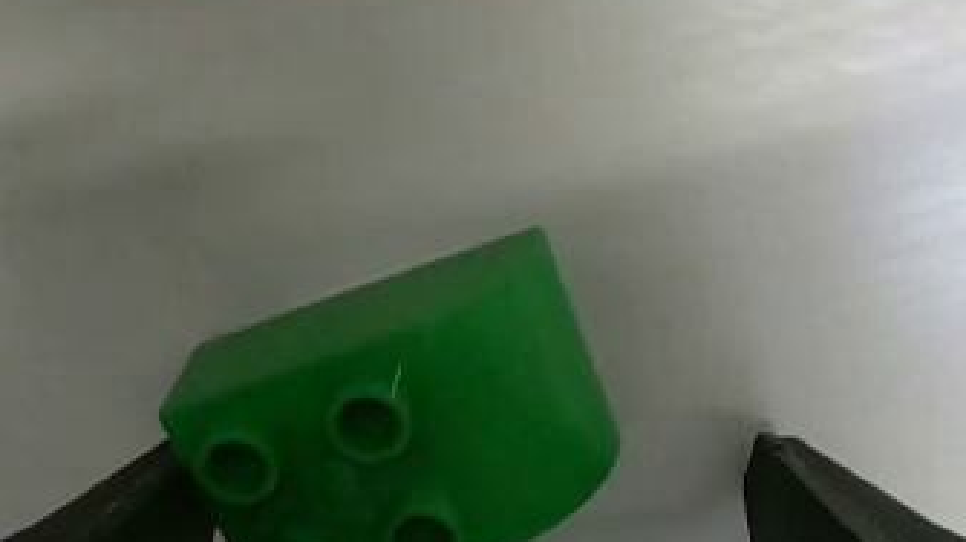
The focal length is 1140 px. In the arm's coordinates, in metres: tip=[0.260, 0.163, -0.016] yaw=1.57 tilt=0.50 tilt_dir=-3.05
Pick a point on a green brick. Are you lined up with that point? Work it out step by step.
Green brick: pixel (376, 439)
Going straight down, the gripper lands at: (481, 461)
Gap right in the image ≈ -0.009 m
Gap up in the image ≈ 0.016 m
Image right, in the arm's axes = (cos(yaw), sin(yaw)) = (cos(1.57), sin(1.57)) = (0.001, 1.000)
Image up, in the arm's axes = (-sin(yaw), cos(yaw)) = (-1.000, 0.001)
Move = gap right · image right + gap up · image up = -0.009 · (0.001, 1.000) + 0.016 · (-1.000, 0.001) = (-0.016, -0.009) m
New position = tip + move = (0.260, 0.163) + (-0.016, -0.009) = (0.244, 0.154) m
Distance to move = √((-0.016)² + (-0.009)²) = 0.018 m
Lined up (within 0.02 m)? 0.018 < 0.02, so yes
